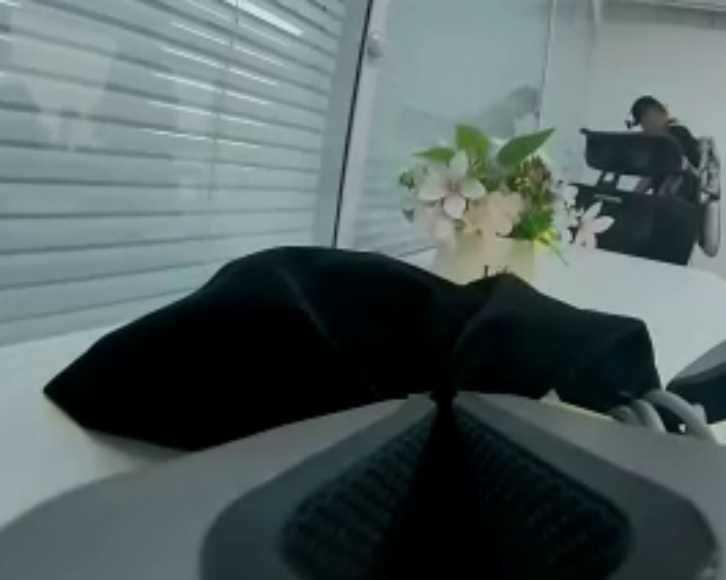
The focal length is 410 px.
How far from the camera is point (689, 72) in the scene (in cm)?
239.3

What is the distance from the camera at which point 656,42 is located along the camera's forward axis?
8.108ft

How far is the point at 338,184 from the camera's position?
46.9 cm

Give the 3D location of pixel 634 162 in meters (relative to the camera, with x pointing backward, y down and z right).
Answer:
(-1.039, -0.355, 0.818)

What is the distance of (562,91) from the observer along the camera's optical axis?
167.9 cm

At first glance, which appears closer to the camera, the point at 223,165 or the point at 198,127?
the point at 198,127

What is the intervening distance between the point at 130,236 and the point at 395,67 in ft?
1.266

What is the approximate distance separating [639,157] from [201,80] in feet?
3.983

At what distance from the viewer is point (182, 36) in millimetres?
280

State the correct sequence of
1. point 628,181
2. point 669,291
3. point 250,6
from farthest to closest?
point 628,181
point 669,291
point 250,6

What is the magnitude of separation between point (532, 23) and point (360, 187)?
1001 mm

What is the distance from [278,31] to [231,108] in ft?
0.307

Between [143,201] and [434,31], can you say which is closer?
[143,201]

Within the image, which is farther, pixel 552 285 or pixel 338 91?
pixel 552 285

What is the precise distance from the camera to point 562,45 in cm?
147.2

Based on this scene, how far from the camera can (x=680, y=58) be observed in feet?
7.866

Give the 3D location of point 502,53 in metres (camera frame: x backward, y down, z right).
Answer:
(-0.840, -0.563, 0.329)

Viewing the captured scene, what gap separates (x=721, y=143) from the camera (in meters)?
2.391

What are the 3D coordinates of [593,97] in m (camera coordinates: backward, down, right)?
(-2.851, -1.565, 1.925)

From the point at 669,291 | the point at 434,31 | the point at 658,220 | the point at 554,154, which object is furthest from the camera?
the point at 658,220

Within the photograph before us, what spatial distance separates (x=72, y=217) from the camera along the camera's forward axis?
26.6 cm

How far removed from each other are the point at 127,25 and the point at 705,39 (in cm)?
399.6

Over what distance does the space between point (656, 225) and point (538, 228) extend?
85.7 centimetres
